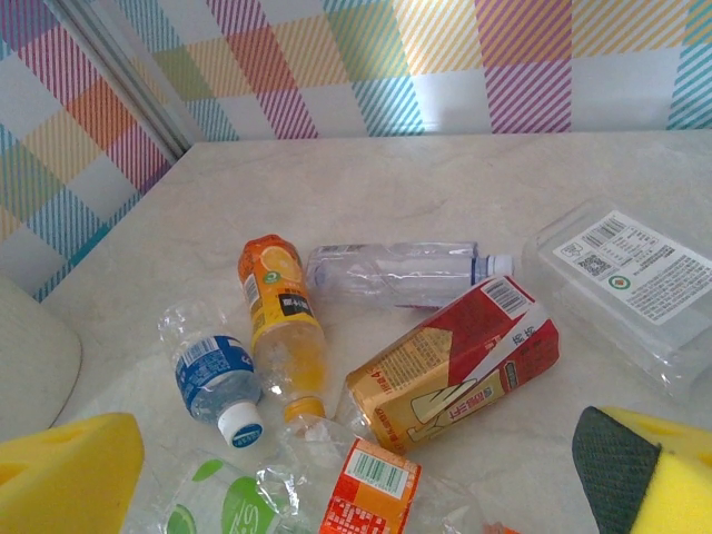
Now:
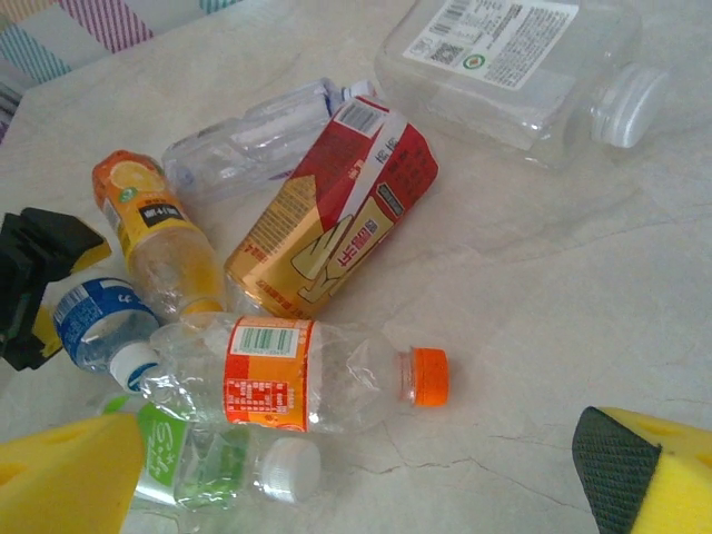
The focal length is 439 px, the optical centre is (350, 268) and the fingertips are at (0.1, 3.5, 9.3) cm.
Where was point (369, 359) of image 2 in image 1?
[463, 524]
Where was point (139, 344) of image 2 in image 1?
[247, 404]
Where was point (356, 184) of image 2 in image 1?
[489, 354]
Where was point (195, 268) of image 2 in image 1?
[312, 365]
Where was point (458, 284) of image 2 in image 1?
[553, 474]
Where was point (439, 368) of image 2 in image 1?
out of view
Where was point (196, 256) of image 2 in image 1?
[316, 354]
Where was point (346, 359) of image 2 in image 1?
[443, 517]
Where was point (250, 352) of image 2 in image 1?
[362, 478]
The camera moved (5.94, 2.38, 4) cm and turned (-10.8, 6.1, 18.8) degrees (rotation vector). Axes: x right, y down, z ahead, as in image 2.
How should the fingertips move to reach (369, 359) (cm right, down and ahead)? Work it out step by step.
Same point in image 1: (463, 524)
Lens distortion: small
With the camera's turn undone = (463, 524) rotated by (10.8, -6.1, -18.8) degrees = (464, 383)
Parallax in x = 464 - 369 = 95 px
Pixels from centre = 464 - 350 = 114 px
Depth = (focal length * move right - pixels from centre * move ahead) / parallax = (439 * 5.94 - 114 * 4) / 95 = (2607.66 - 456) / 95 = 2151.66 / 95 = 22.6 cm
Right of the camera = (x - centre x) * depth / focal length = (369 - 350) * 22.6 / 439 = 1.0 cm
Down from the camera = (y - centre y) * depth / focal length = (359 - 268) * 22.6 / 439 = 4.7 cm
Offset = (right, down, depth) - fingertips = (1.0, 4.7, 22.6) - (0.1, 3.5, 9.3) = (0.9, 1.2, 13.3) cm
Between the fingers? no
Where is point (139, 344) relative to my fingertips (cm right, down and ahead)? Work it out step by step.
Same point in image 1: (247, 404)
Lens distortion: small
With the camera's turn undone = (247, 404) rotated by (10.8, -6.1, -18.8) degrees = (239, 353)
Parallax in x = 239 - 139 = 100 px
Pixels from centre = 239 - 350 = -111 px
Depth = (focal length * move right - pixels from centre * move ahead) / parallax = (439 * 5.94 - (-111) * 4) / 100 = (2607.66 - (-444)) / 100 = 3051.66 / 100 = 30.5 cm
Right of the camera = (x - centre x) * depth / focal length = (139 - 350) * 30.5 / 439 = -14.7 cm
Down from the camera = (y - centre y) * depth / focal length = (344 - 268) * 30.5 / 439 = 5.3 cm
Offset = (right, down, depth) - fingertips = (-14.7, 5.3, 30.5) - (0.1, 3.5, 9.3) = (-14.8, 1.8, 21.2) cm
Between the fingers? no
